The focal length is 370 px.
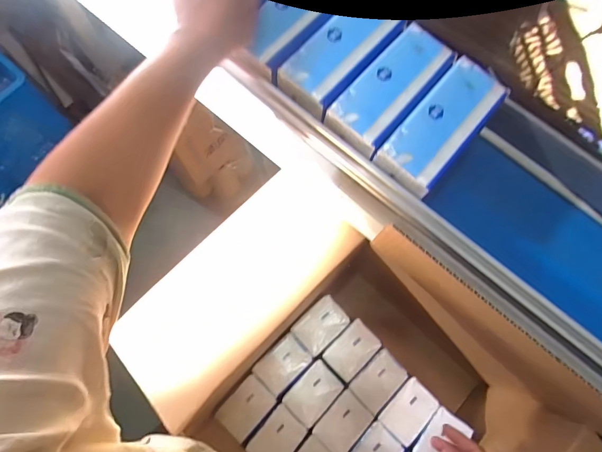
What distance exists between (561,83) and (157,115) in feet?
4.42

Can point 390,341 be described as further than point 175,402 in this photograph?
Yes

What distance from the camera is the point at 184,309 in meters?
0.52

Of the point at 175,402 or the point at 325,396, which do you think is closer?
the point at 175,402

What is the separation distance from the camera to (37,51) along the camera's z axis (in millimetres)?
1018

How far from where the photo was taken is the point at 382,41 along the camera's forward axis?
1.243ft

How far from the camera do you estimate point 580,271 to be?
475mm

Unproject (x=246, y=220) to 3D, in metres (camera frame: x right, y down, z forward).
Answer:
(-0.081, -0.008, 0.557)

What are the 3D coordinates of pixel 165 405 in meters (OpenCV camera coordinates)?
(-0.171, 0.227, 0.469)

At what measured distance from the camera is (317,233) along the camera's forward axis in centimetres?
56.7

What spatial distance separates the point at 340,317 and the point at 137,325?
1.029 feet

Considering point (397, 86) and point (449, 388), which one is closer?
point (397, 86)

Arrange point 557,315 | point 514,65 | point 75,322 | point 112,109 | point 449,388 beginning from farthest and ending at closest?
point 514,65 > point 449,388 > point 557,315 > point 112,109 > point 75,322

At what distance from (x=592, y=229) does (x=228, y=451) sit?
575mm

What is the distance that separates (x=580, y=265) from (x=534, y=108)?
1.15 meters

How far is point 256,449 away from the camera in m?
0.58

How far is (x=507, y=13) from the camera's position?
1.13 m

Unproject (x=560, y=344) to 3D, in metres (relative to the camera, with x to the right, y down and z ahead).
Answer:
(0.259, 0.118, 0.371)

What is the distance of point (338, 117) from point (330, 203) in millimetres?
213

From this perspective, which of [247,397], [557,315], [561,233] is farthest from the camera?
[247,397]

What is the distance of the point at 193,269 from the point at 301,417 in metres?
0.29

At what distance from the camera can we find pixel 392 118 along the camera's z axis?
358 mm

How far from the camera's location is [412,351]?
2.500 feet
